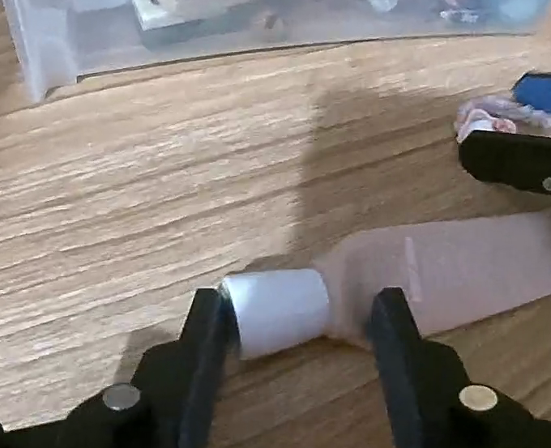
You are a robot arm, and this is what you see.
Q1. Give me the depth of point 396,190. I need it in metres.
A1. 0.164 m

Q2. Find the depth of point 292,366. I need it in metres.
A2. 0.129 m

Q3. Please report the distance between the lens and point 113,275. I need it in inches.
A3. 5.4 in

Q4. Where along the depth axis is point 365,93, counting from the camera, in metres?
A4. 0.187 m

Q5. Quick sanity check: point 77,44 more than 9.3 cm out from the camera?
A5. yep

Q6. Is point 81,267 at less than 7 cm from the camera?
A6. nope

